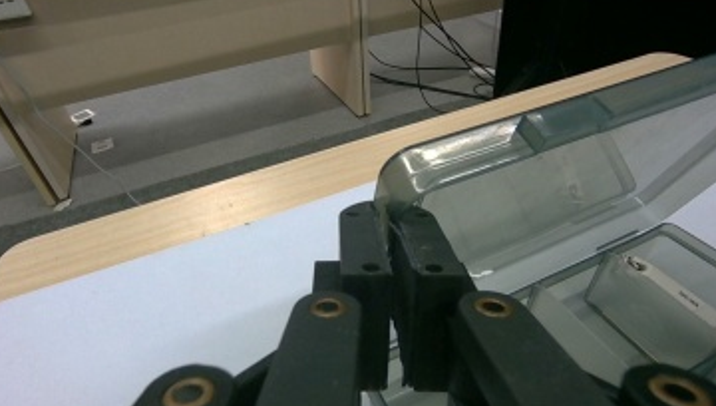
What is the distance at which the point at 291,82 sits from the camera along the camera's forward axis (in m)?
2.20

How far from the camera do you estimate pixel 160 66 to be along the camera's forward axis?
4.637 ft

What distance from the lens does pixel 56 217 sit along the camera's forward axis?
142.1 centimetres

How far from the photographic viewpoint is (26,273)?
327 mm

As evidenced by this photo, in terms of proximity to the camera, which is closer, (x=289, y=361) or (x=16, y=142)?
(x=289, y=361)

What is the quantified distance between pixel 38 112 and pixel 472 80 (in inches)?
68.12

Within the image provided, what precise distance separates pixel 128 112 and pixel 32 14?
0.89 metres

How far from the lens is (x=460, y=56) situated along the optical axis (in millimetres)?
2254

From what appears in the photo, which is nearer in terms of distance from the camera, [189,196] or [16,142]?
[189,196]

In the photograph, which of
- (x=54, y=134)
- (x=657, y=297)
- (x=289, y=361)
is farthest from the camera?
(x=54, y=134)

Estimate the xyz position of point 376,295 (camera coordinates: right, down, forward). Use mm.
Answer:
(3, 17, 79)

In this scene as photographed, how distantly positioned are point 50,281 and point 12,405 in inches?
4.74

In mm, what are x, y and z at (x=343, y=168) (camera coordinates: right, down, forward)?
(-14, -33, 418)

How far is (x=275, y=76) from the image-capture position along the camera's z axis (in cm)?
226.8

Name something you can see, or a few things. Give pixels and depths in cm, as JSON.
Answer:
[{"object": "small white strip", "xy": [669, 291], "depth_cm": 21.0}]

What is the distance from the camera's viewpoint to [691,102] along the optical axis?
5.39 inches

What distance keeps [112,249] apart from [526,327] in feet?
1.17

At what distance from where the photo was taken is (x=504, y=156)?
113 mm
